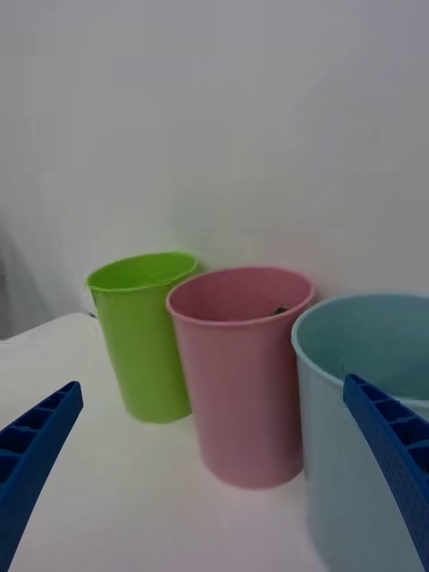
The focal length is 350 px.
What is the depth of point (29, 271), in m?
1.188
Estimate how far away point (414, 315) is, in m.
0.333
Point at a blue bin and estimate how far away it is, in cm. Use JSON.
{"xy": [341, 456], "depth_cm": 25.8}
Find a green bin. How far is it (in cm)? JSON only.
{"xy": [144, 335], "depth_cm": 48.0}
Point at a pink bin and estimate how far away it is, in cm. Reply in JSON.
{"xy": [242, 375], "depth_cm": 35.1}
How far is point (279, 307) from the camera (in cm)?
44.8
